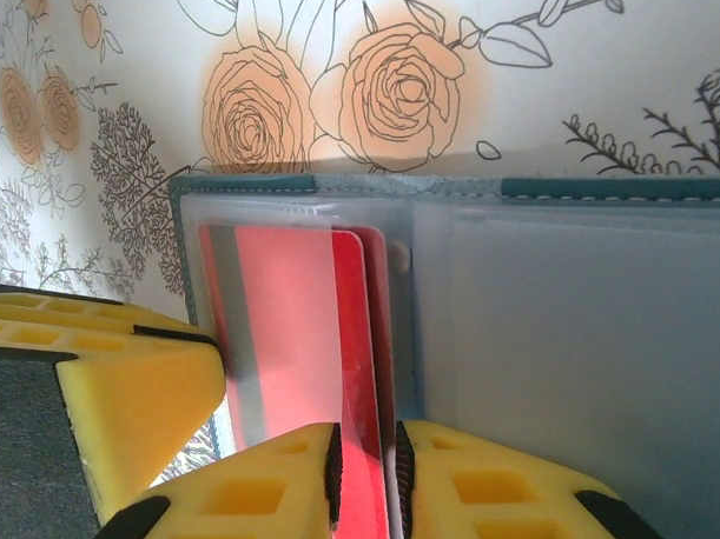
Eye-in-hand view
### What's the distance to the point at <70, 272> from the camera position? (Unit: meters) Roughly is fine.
0.20 m

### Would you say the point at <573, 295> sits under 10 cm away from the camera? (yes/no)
Yes

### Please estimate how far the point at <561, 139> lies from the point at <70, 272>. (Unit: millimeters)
209 mm

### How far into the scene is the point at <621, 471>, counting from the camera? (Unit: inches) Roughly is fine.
3 in

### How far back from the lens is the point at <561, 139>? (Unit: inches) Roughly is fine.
3 in

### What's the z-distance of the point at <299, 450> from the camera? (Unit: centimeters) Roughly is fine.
8 cm

